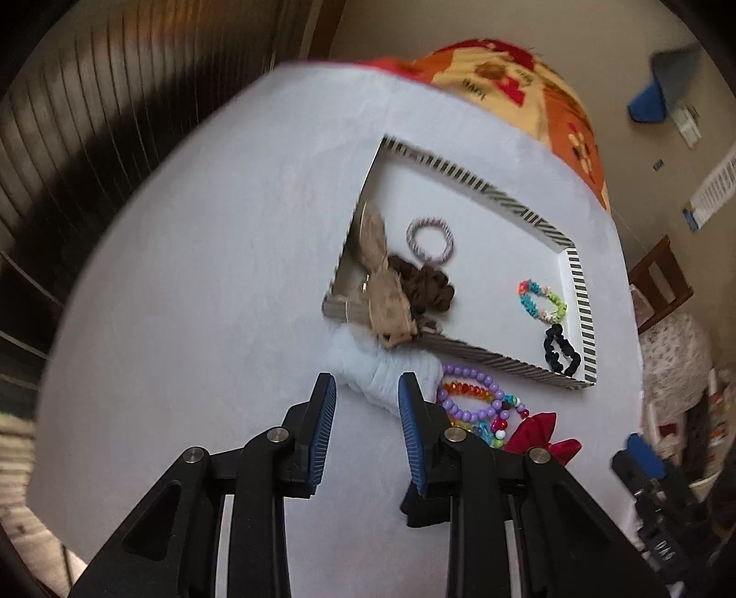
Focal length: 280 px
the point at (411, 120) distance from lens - 34.7 centimeters
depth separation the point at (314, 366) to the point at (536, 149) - 17.4 centimeters
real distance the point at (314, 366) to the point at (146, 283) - 16.2 centimeters
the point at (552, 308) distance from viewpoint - 32.1 centimeters
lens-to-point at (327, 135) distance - 30.9 centimeters
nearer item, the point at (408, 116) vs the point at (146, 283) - the point at (146, 283)
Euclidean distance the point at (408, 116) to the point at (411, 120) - 0.9 centimeters
